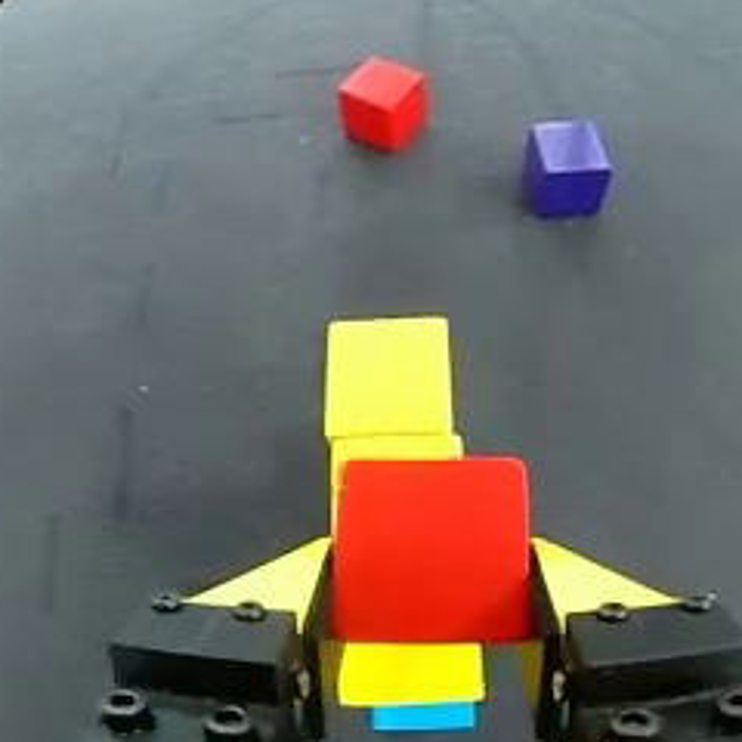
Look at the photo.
Query: If a caption for this image read 'the purple cube @ x=567, y=171 is on the left, the yellow cube @ x=388, y=366 is on the right', would the caption contain an error?
Result: Yes
Query: Relative to the purple cube @ x=567, y=171, is steering to the right a move away from or toward it?
Result: Toward
Query: In 'the purple cube @ x=567, y=171 is ___ the camera than the yellow cube @ x=388, y=366', which phrase, farther from or closer to, would make the sentence wrong?
Result: Closer to
Query: Scanning the photo from top to bottom, do you reach the yellow cube @ x=388, y=366 before the purple cube @ x=567, y=171?
Result: No
